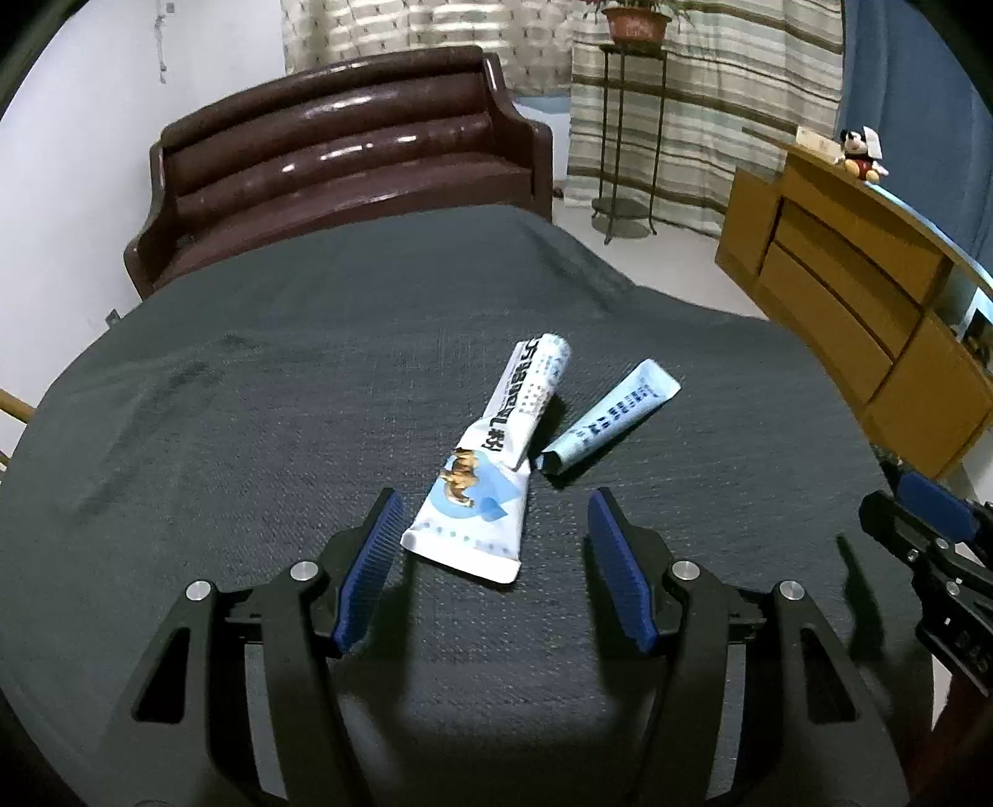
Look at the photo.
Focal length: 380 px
distance the pale blue sachet at (612, 416) to the brown sofa at (347, 167): 183.6cm
nearer item, the tabletop at (248, 386) vs the white sachet at (489, 472): the white sachet
the pale blue sachet at (612, 416) width (real): 1.6cm
